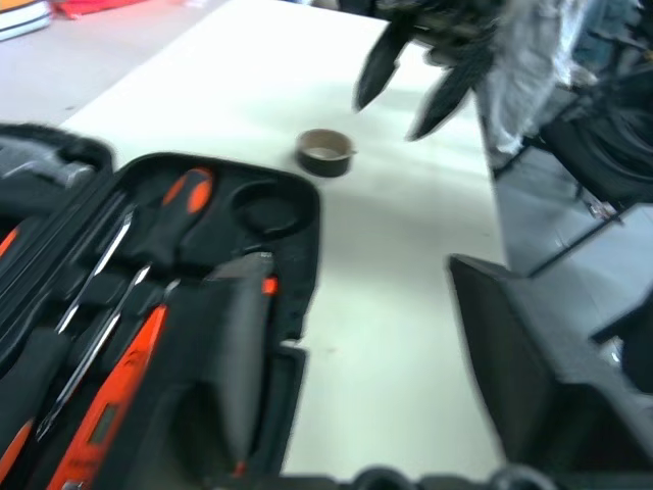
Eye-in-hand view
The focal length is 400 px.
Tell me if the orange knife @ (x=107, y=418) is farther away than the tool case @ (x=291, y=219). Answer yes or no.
no
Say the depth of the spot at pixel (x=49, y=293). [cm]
approximately 18.5 centimetres
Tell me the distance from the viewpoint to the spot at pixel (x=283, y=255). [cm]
approximately 23.2 centimetres
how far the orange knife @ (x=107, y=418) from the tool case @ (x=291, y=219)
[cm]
approximately 14.6 centimetres
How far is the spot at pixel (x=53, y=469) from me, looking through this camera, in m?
approximately 0.145 metres
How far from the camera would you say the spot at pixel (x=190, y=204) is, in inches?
approximately 9.4 inches
